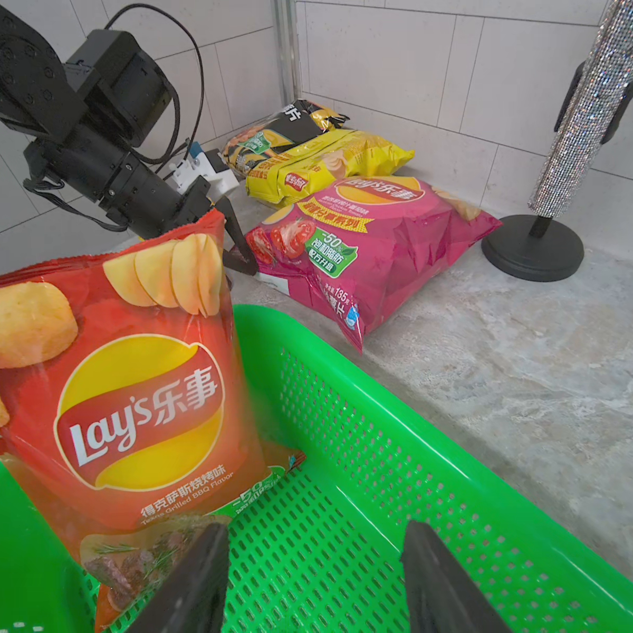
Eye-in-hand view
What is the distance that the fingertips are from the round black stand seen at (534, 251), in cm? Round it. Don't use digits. forty-four centimetres
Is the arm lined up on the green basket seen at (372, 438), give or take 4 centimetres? no
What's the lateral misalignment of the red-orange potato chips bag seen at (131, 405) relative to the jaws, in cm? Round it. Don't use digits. left ten centimetres
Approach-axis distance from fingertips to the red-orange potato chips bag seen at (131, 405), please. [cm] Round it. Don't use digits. nine centimetres
